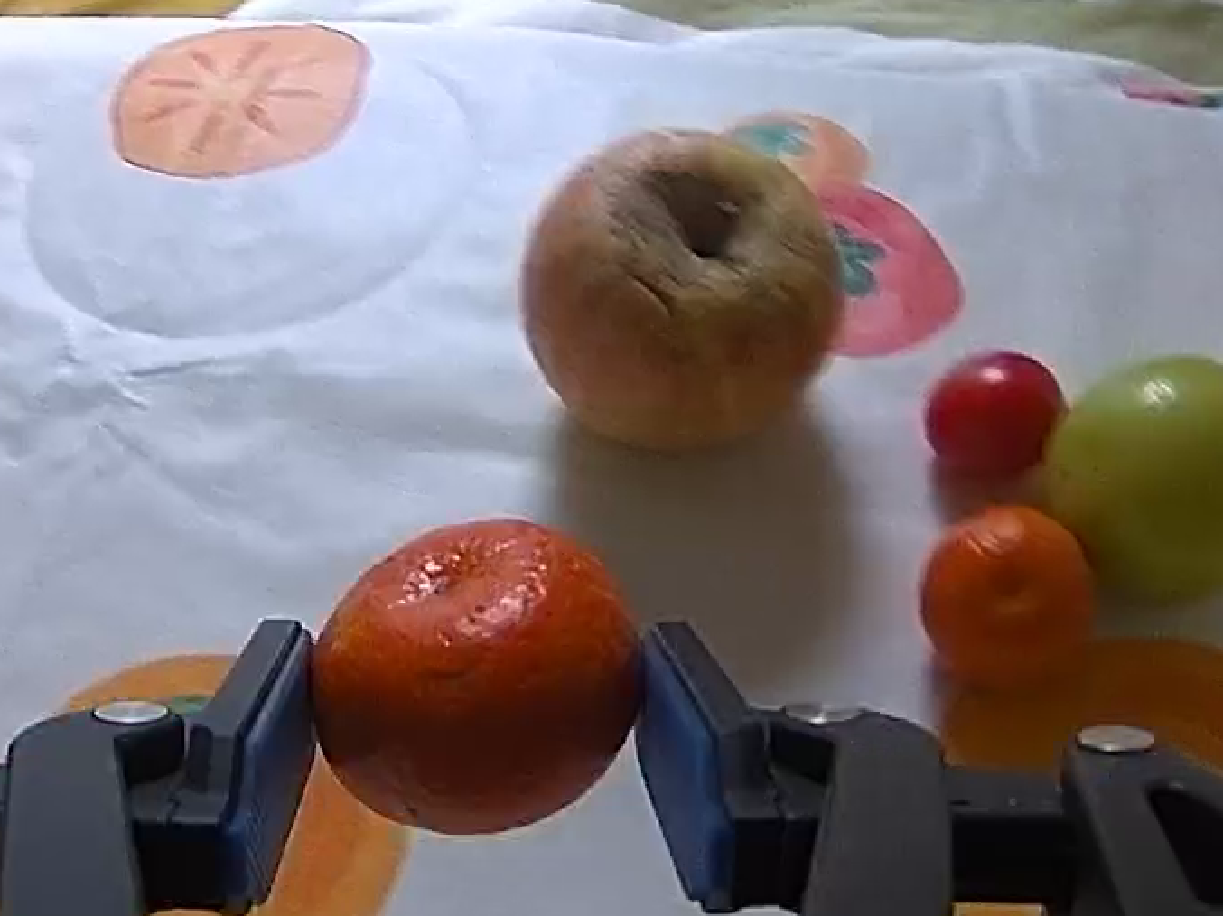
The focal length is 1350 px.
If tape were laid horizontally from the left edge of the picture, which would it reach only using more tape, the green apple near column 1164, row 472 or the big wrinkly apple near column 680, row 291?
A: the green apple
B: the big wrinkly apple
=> A
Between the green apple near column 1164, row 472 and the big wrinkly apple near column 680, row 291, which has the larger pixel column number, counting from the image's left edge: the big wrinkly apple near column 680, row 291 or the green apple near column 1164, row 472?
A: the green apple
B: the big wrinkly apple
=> A
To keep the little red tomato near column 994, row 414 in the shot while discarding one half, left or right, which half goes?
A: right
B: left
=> B
